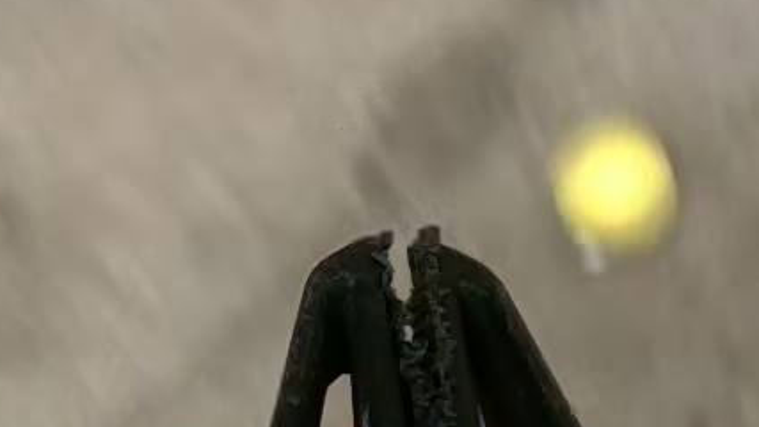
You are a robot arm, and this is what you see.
teleop here, will the tennis ball fit between the pads at 4 centimeters open? (yes/no)
Answer: No.
